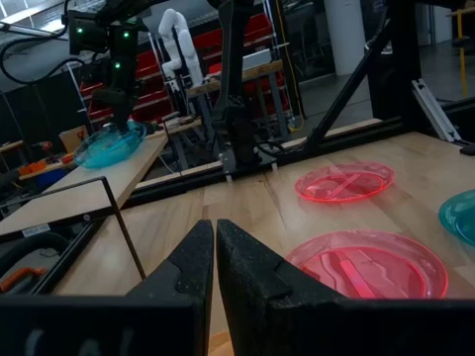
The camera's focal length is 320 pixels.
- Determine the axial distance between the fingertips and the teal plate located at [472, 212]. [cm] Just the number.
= 24.8
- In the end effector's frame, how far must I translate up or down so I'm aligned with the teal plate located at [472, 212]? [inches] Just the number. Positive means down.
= 4.2
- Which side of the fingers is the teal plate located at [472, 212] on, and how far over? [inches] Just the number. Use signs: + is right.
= 12.8
